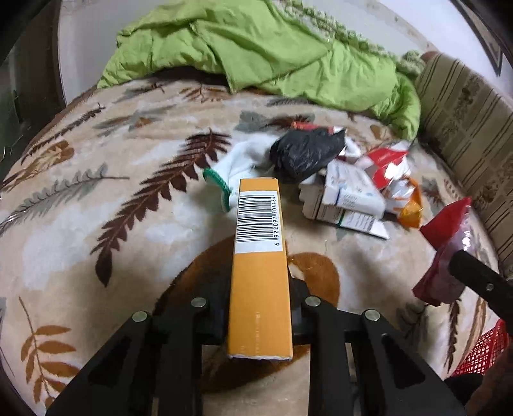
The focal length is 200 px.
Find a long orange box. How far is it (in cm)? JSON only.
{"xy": [260, 256], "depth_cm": 9.0}
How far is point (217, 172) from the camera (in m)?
0.14
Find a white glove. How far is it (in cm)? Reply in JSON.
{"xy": [244, 160], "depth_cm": 16.7}
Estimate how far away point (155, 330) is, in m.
0.06
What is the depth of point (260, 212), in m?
0.11
